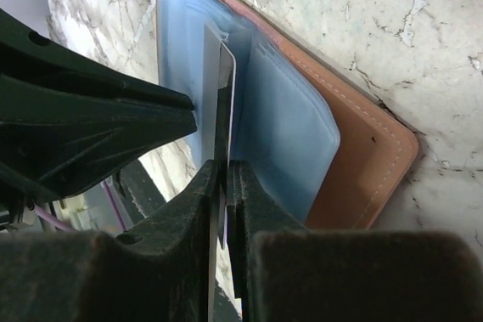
Would panning the wrist camera slightly left bring the brown cover at pixel (376, 154) nearer the image centre?
No.
After mirroring the image left-to-right, is the brown cover at pixel (376, 154) on the right or left side?
Left.
